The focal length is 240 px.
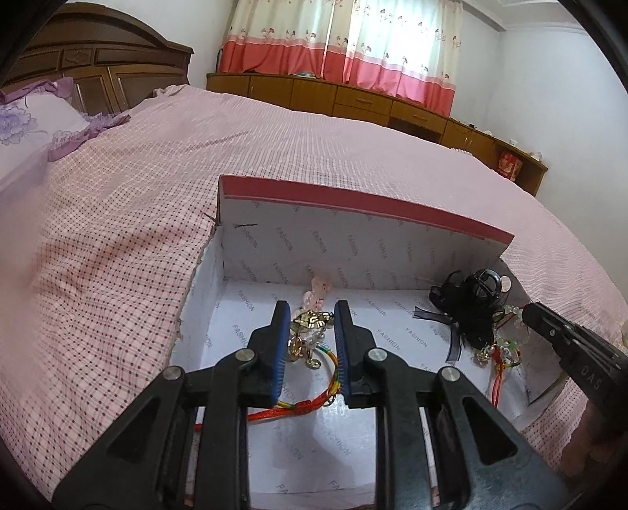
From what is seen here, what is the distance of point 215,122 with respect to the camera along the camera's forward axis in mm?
605

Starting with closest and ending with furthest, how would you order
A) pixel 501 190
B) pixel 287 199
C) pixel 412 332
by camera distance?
1. pixel 287 199
2. pixel 412 332
3. pixel 501 190

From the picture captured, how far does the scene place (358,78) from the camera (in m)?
1.831

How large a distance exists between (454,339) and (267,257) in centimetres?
17.2

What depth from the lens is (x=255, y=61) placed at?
5.249 feet

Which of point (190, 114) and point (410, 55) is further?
point (410, 55)

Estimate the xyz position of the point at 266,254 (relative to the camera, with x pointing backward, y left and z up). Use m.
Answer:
(-0.177, 0.033, -0.002)

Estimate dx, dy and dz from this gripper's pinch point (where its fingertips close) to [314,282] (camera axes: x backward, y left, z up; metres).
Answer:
(-0.059, -0.004, 0.010)

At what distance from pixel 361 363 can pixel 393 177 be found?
451mm

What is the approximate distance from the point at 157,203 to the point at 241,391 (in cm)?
24.8

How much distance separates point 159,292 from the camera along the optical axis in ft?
0.506

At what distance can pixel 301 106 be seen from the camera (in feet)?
5.756

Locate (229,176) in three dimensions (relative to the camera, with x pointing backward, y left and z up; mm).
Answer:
(-138, 50, 46)

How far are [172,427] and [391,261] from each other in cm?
18.5

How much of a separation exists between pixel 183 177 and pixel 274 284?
24.1cm

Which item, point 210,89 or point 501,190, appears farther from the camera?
point 210,89

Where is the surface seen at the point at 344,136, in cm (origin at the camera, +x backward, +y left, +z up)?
(-68.5, -10.8, 35.7)

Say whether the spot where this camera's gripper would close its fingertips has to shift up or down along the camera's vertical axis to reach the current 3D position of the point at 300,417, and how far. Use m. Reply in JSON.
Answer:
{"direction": "down", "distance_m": 0.057}

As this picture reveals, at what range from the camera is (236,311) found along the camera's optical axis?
163 millimetres

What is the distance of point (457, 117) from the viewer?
1966 millimetres

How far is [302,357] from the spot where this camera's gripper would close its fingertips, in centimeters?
3.3

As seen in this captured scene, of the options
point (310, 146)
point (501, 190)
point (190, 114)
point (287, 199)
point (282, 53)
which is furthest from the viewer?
point (282, 53)

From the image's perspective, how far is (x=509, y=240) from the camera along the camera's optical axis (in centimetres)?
17.9

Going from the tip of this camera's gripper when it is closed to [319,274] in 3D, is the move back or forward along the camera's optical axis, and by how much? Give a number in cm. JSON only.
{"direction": "forward", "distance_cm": 6.3}

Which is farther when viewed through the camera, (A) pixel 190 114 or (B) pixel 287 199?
(A) pixel 190 114

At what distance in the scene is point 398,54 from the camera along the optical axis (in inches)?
65.60

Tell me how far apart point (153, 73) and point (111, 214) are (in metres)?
1.139
